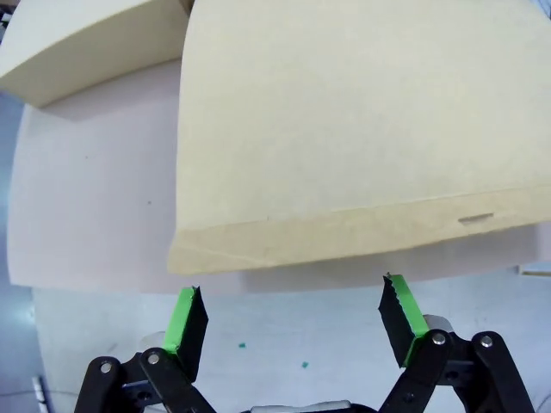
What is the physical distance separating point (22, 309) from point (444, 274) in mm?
1766

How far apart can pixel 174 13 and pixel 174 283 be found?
0.716 feet

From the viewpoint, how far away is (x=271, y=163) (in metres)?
0.115

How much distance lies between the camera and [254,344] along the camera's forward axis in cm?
103.2

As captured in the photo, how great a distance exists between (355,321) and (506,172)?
1.008 m

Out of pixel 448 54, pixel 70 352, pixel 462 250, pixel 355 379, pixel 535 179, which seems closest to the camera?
pixel 535 179

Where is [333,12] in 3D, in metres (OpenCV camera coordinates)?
(0.028, -0.100, 0.132)

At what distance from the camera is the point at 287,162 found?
4.49 inches

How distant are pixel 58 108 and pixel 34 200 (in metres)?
0.107

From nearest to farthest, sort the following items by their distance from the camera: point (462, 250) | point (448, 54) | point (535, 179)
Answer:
point (535, 179) < point (448, 54) < point (462, 250)

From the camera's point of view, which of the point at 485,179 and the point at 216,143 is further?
the point at 216,143

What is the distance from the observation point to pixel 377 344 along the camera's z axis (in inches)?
38.80

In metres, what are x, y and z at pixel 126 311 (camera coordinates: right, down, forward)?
(-0.593, 0.392, 1.097)

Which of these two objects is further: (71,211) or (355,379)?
(355,379)

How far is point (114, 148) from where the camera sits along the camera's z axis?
0.262m

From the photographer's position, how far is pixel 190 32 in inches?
5.72

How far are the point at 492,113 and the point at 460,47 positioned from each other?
0.039 m

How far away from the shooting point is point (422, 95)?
0.369 ft

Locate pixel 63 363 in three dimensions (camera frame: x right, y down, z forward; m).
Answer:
(-1.025, 0.727, 1.118)

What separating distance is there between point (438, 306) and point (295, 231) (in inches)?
41.97

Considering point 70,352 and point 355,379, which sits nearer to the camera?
point 355,379

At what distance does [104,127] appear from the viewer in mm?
267

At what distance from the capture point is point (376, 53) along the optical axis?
0.121 metres
